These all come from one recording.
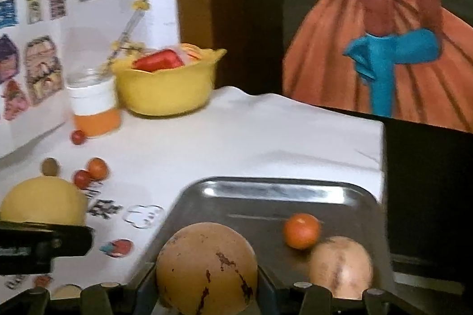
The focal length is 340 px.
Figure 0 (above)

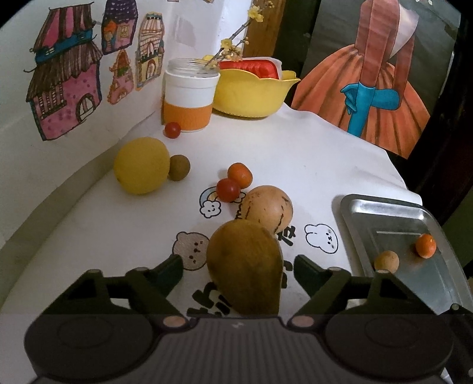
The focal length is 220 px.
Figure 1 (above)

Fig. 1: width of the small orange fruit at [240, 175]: 0.03 meters
